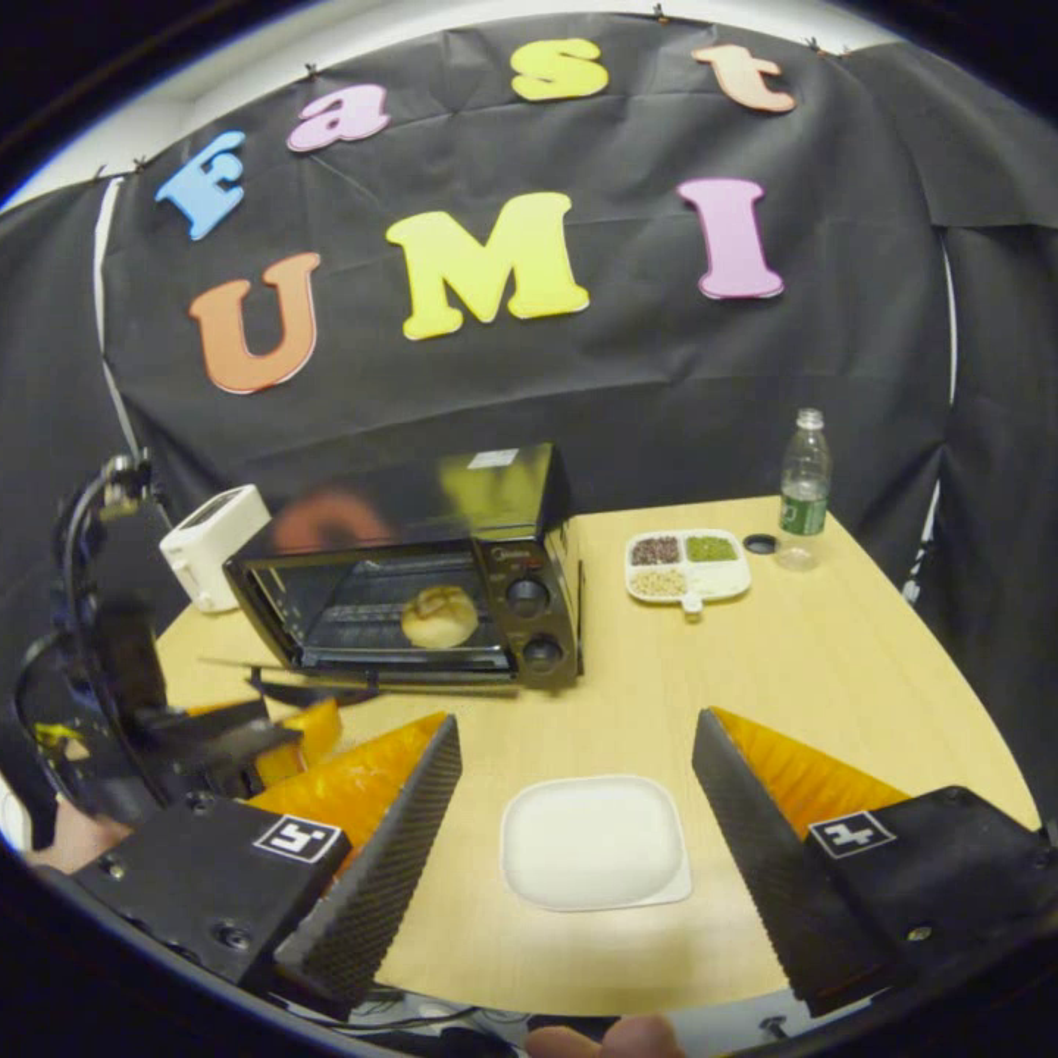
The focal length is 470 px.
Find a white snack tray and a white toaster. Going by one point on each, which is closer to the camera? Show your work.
White snack tray: pixel (714, 578), depth ≈ 54.3 cm
White toaster: pixel (224, 523), depth ≈ 63.9 cm
Depths: 54.3 < 63.9
Answer: white snack tray
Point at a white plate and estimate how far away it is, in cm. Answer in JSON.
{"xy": [597, 857], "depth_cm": 27.9}
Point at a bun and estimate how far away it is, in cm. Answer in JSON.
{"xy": [440, 622], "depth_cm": 45.5}
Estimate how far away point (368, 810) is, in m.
0.084
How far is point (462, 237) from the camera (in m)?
0.721
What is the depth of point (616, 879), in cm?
25.8
